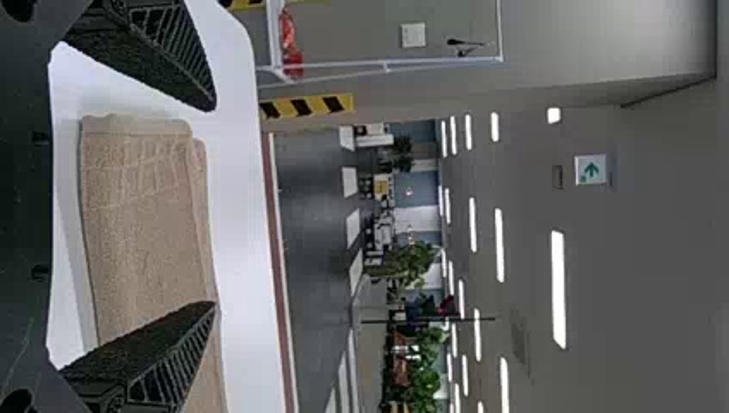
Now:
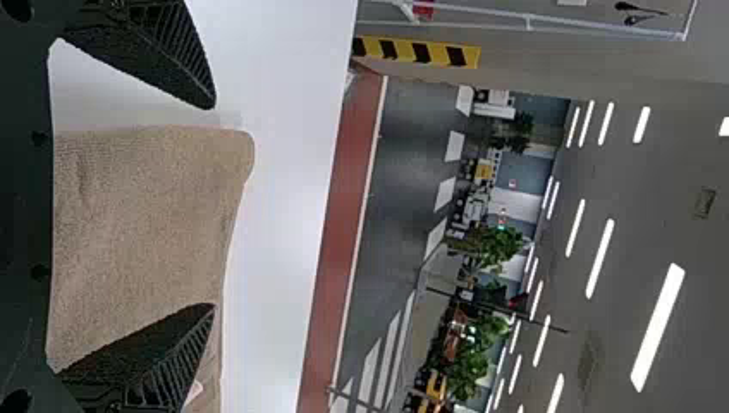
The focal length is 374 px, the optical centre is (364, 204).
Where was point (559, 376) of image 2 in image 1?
[501, 360]
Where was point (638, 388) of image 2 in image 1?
[562, 345]
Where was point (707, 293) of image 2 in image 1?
[582, 247]
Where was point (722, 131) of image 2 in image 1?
[550, 119]
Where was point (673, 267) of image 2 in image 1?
[553, 233]
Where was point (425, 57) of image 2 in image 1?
[306, 110]
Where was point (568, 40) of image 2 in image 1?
[420, 74]
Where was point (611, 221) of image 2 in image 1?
[498, 210]
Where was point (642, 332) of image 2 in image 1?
[550, 297]
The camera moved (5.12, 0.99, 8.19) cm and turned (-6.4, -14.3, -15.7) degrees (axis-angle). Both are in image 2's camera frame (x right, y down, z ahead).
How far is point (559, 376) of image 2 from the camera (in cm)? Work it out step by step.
In image 1: (501, 360)
Lens distortion: small
Without the rotation = (501, 360) rotated by (6.4, 14.3, 15.7) degrees = (561, 374)
Parallax in x = 561 - 559 = 2 px, too small to triangulate
Depth: about 610.9 cm
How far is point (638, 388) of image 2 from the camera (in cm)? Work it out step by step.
In image 1: (562, 345)
Lens distortion: small
Without the rotation = (562, 345) rotated by (6.4, 14.3, 15.7) degrees = (638, 385)
Parallax in y = 385 - 388 = -3 px, too small to triangulate
Depth: about 345.5 cm
